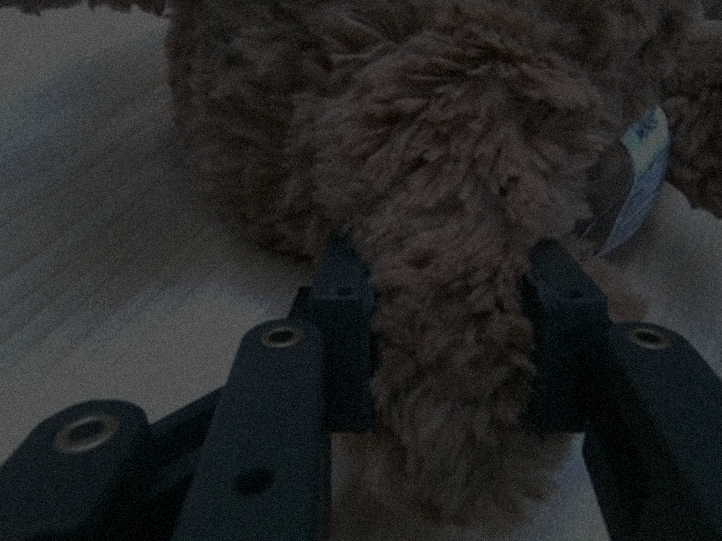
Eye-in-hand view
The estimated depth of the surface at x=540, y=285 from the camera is 3.0 inches.
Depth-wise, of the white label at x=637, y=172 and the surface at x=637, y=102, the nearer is the surface at x=637, y=102.
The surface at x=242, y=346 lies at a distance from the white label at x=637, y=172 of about 4.3 inches.
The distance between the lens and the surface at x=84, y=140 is 6.4 inches.
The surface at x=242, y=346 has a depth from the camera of 2.8 inches.
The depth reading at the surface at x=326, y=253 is 3.6 inches.
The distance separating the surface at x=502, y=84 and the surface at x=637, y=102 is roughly 1.4 inches.
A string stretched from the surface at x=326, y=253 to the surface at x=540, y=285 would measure 1.5 inches.
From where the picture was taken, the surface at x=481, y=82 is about 3.2 inches away.
